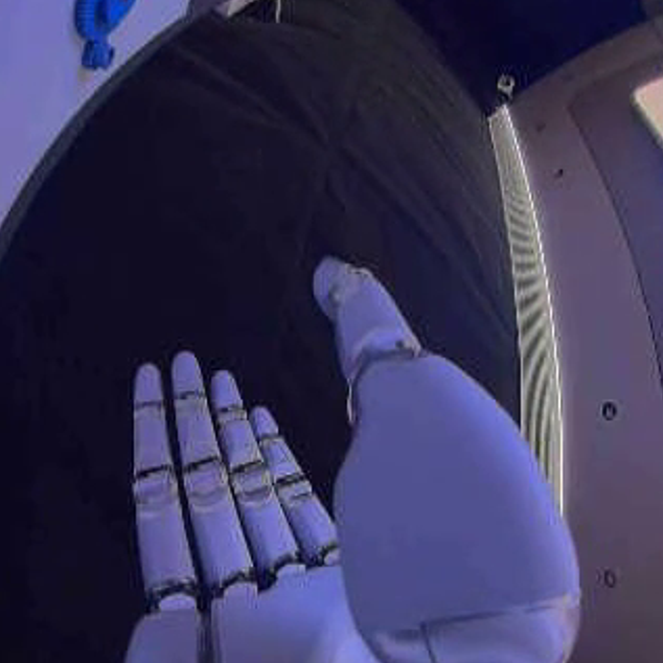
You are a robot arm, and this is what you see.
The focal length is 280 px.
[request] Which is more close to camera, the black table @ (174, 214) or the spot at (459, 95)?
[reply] The black table @ (174, 214)
